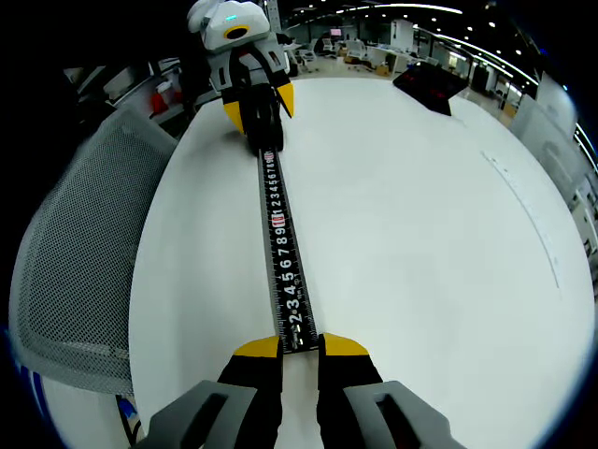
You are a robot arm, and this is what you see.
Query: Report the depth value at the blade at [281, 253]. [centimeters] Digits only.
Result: 14.8
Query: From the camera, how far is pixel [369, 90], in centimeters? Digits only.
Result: 37.1
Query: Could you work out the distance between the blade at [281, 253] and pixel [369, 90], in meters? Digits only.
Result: 0.479
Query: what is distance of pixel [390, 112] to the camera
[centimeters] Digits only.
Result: 29.3
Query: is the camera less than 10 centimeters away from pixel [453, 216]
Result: No
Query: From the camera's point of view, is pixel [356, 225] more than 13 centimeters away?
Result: Yes
